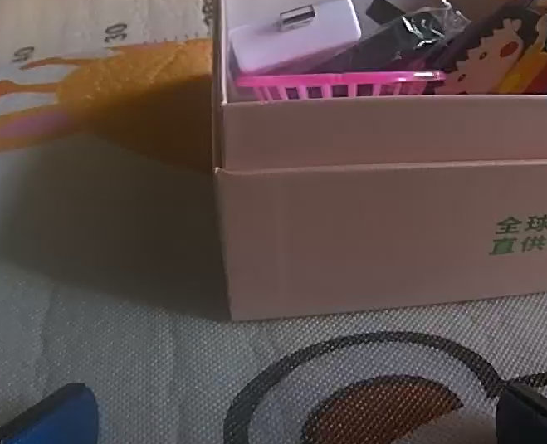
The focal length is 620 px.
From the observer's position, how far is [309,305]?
0.584 ft

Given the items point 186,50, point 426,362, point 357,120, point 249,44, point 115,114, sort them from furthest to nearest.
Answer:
1. point 186,50
2. point 115,114
3. point 249,44
4. point 426,362
5. point 357,120

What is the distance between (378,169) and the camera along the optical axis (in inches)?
5.98

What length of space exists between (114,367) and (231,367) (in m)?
0.033

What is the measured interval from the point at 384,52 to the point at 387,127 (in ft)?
0.328

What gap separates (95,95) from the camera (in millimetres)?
309

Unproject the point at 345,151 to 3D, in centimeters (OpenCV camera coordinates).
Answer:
(1.7, -1.7, 15.0)

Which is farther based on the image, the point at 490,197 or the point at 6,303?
the point at 6,303

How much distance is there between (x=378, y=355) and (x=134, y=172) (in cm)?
13.0

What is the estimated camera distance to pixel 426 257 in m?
0.170

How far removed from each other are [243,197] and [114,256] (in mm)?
72

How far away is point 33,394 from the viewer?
6.24 inches

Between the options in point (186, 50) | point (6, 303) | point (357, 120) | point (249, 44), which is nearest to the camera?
point (357, 120)

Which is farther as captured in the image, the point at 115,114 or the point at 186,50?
the point at 186,50

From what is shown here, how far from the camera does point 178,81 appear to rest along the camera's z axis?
32.1 centimetres

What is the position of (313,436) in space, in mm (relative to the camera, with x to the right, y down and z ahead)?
(10, 53, 148)

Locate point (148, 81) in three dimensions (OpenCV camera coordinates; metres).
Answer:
(-0.067, -0.075, 0.321)

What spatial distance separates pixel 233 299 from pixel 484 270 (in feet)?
0.241

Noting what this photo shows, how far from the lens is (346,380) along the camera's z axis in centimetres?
16.2

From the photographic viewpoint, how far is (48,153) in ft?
0.859

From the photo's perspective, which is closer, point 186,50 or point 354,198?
point 354,198

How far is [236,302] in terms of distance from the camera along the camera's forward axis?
17.5cm

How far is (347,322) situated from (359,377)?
21mm
